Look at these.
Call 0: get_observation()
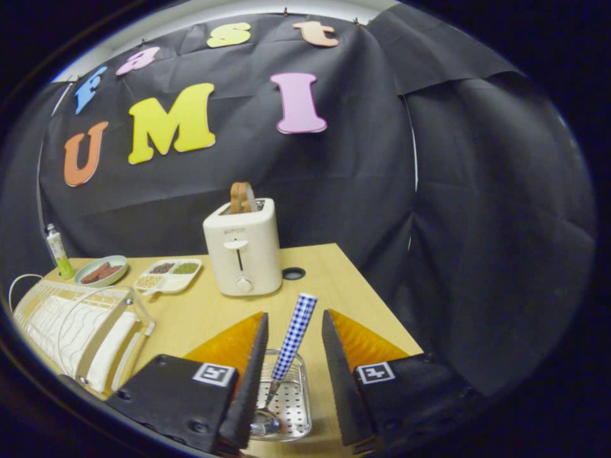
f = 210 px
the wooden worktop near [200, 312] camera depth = 291 millimeters
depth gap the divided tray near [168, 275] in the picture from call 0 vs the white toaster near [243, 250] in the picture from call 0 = 84 millimeters
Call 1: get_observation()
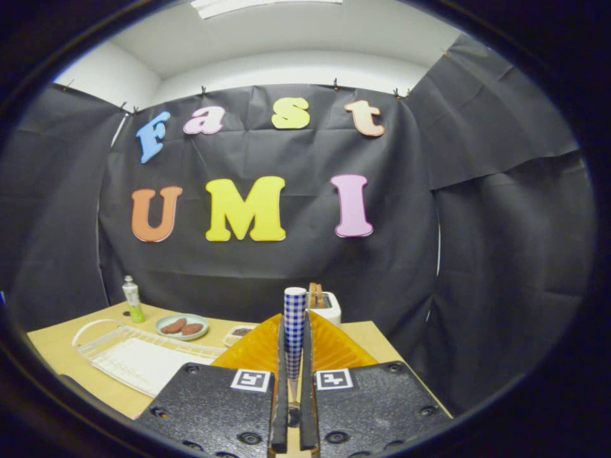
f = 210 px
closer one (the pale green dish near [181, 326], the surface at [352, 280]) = the pale green dish near [181, 326]
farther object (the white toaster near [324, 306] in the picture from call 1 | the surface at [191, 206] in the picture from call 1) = the surface at [191, 206] in the picture from call 1
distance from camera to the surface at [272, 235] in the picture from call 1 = 797 millimeters
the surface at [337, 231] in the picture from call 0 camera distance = 671 millimeters
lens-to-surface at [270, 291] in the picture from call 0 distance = 329 millimeters
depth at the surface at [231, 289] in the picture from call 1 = 763 millimeters
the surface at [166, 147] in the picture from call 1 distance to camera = 782 millimeters
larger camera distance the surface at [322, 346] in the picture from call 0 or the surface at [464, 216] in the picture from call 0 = the surface at [464, 216] in the picture from call 0
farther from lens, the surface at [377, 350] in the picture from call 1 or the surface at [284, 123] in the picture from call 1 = the surface at [284, 123] in the picture from call 1
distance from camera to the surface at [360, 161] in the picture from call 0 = 620 millimeters
